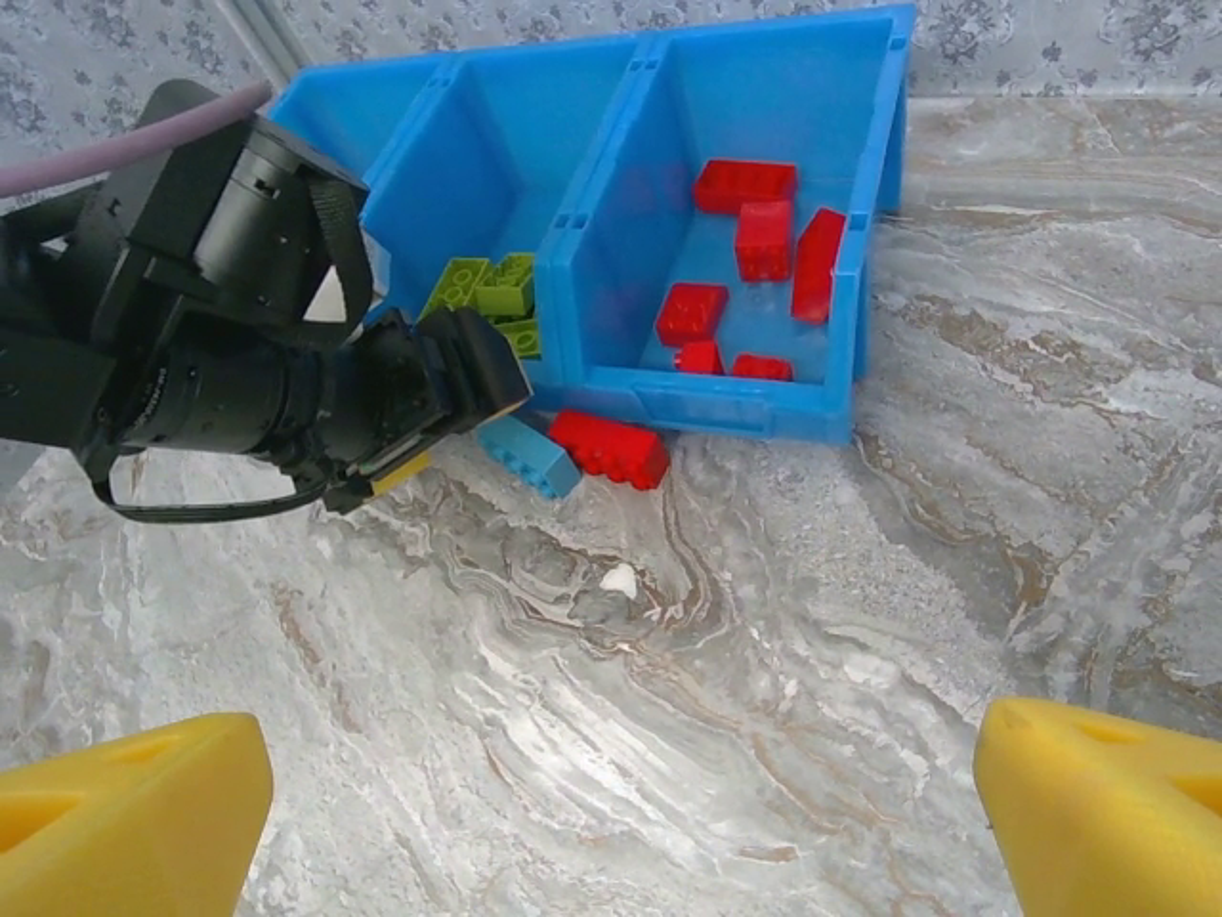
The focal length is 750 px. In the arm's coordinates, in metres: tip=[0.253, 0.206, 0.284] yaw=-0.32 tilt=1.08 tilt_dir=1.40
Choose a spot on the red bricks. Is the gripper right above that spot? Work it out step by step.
Red bricks: pixel (764, 239)
Going straight down, the gripper lands at: (809, 902)
Error right in the picture ≈ 0.035 m, ignoring height (the point only appears left of the landing spot because of the viewpoint)
Error up in the picture ≈ 0.346 m
Picture right, in the arm's axes = (cos(yaw), sin(yaw)) = (cos(-0.32), sin(-0.32)) = (0.949, -0.315)
Picture up, in the arm's axes = (-sin(yaw), cos(yaw)) = (0.315, 0.949)
Move = error right × picture right + error up × picture up = 0.035 × (0.949, -0.315) + 0.346 × (0.315, 0.949) = (0.142, 0.317) m
Target = tip + move = (0.253, 0.206) + (0.142, 0.317) = (0.395, 0.523) m
Distance to move = √(0.142² + 0.317²) = 0.347 m
Lined up (within 0.02 m)? 0.347 ≥ 0.02, so no
